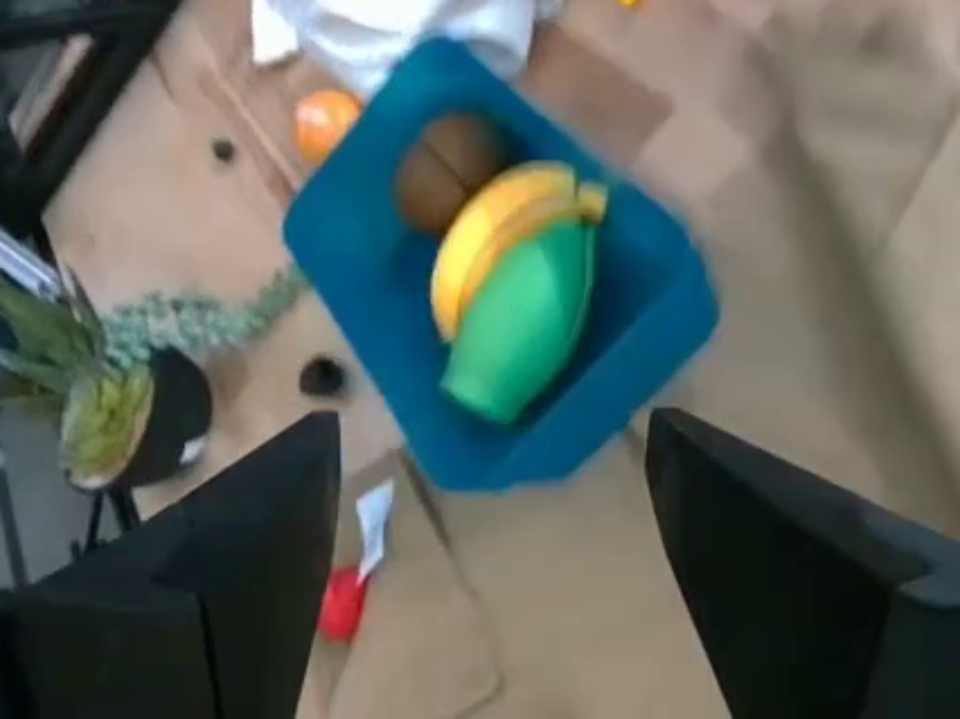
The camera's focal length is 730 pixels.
1. What's the left-right separation from the fingertips to the small dark ball near <321, 379>? Roughly is fine. Spell it out.
Left by three inches.
2. How far off is the red cherry near <341, 609> from the hand's fingertips? Roughly is fine. Spell it out.
Eleven inches.
3. Would the small dark ball near <321, 379> remain out ahead of the end effector after it moves 20 inches forward? Answer yes or no.
No.
